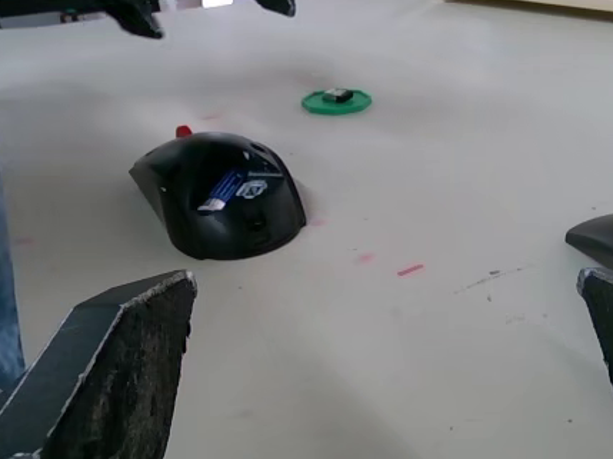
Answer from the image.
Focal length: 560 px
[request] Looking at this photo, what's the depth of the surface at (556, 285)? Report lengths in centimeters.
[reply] 19.7
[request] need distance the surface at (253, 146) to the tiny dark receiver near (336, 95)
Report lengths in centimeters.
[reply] 14.5
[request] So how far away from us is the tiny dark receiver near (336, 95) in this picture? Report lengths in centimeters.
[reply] 38.9
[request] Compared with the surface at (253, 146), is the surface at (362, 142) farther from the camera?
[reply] Yes
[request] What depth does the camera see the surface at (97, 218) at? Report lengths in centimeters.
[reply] 26.6
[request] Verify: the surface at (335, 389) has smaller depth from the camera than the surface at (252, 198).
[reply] Yes
